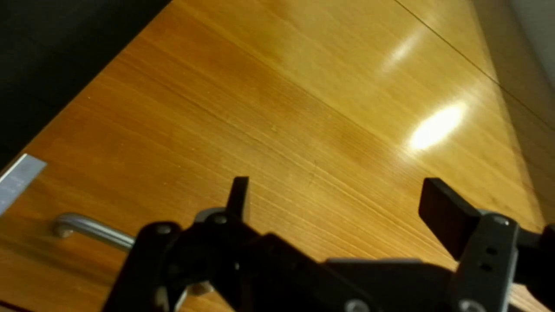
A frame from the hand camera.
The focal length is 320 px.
Prompt: Quick one: depth of the pale label strip at (19, 184) (m)?
Response: I'd estimate 0.197 m.

Prompt: The steel bar handle at (97, 231) and the cabinet door at (282, 151): which of them is farther from the lens?
Response: The farther one is the cabinet door.

Prompt: Looking at this photo, what's the depth of the spot at pixel (417, 42) (m)?
Response: I'd say 0.645 m.

Prompt: Distance of the spot at pixel (23, 235) from the lens (m)?
Response: It's about 0.187 m away.

Prompt: Seen from the camera, which is farther off, the spot at pixel (121, 168) or the spot at pixel (276, 195)?
Response: I think the spot at pixel (276, 195).

Prompt: Work out how far the spot at pixel (357, 233) is from the camera's viewpoint. [m]
Response: 0.316 m, roughly.

